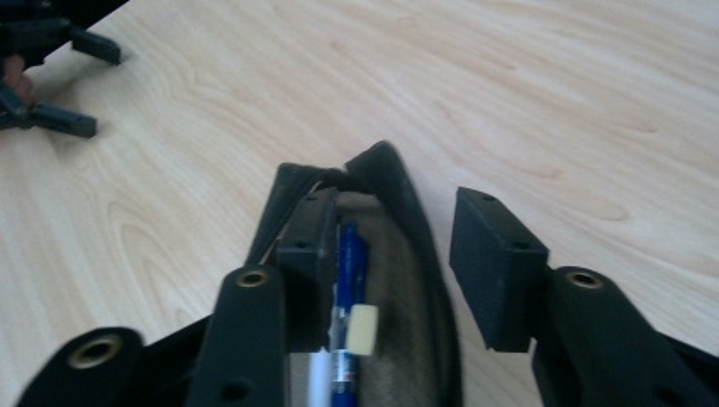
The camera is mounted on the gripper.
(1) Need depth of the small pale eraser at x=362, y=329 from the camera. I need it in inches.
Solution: I'd say 7.1 in.
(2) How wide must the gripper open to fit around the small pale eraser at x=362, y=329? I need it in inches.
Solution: Looks like 0.6 in.
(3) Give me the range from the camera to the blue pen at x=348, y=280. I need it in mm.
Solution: Somewhere near 208 mm.
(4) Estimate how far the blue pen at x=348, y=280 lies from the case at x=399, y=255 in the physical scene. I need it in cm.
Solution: 3.5 cm
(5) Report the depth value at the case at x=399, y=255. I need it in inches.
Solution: About 8.7 in from the camera.
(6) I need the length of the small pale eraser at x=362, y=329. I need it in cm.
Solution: Estimated 2.4 cm.
